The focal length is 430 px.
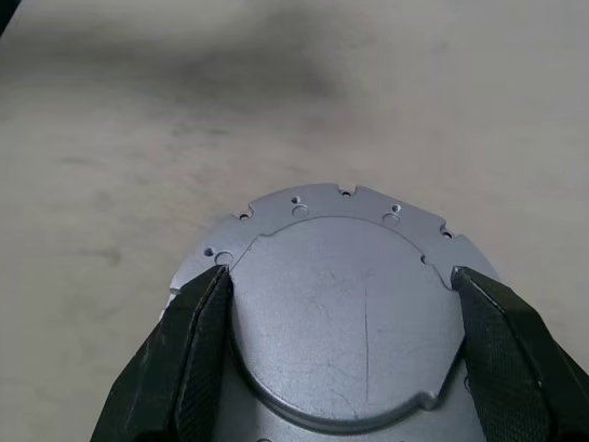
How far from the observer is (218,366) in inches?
3.41

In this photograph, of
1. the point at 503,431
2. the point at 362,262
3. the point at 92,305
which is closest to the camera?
the point at 503,431

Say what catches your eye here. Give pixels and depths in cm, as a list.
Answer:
- motor housing (278, 210): 11.3 cm
- lid (344, 321): 9.3 cm

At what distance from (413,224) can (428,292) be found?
2.0cm

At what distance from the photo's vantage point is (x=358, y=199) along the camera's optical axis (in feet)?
0.376

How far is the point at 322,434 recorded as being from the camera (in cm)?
8.2

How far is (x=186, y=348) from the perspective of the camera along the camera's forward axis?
72 millimetres

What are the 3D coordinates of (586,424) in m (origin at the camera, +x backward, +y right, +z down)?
(-0.062, 0.042, 0.029)

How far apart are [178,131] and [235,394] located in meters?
0.135

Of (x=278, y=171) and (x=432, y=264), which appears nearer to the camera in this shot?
(x=432, y=264)

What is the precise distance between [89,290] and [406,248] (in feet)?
0.354

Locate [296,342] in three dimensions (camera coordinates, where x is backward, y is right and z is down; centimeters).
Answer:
(-9.1, 0.0, 2.6)

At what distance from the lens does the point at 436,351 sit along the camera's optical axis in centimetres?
8.9

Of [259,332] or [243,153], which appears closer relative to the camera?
[259,332]

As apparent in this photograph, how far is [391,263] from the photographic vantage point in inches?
4.01

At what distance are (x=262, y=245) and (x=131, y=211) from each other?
0.083 metres

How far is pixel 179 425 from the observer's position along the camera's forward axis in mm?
63

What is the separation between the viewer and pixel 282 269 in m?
0.101
